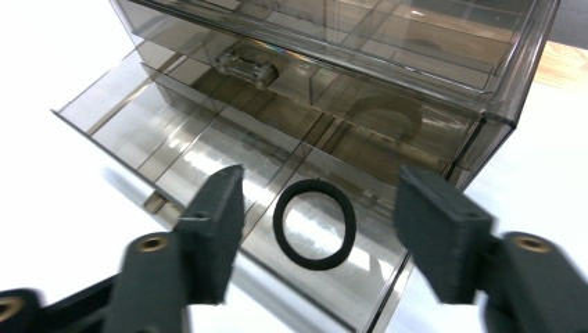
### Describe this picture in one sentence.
A dark robot gripper is over an open, see-through drawer that has a black ring in it, with the rest of the tinted clear organizer behind.

### distance camera pixel (36, 242)
In millimetres, please. Tell me briefly.
207 mm.

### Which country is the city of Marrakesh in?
Morocco

### Estimate the camera's range to pixel (444, 308). In millimetres, please. Tell me briefly.
About 162 mm from the camera.

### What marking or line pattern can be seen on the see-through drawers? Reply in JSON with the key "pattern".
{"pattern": "straight lines forming a grid of rectangles"}

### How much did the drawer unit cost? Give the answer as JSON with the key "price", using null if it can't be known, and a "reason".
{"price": null, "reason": "The photo can't show what it cost."}

### Which object, pixel (194, 318) or pixel (340, 108), has more distance to the camera? Answer in a sentence.
Pixel (194, 318) is farther.

### I'd like the distance from the camera to the pulled-out bottom drawer near (210, 156). In millimetres, please. Tell me briefly.
Estimated at 235 mm.

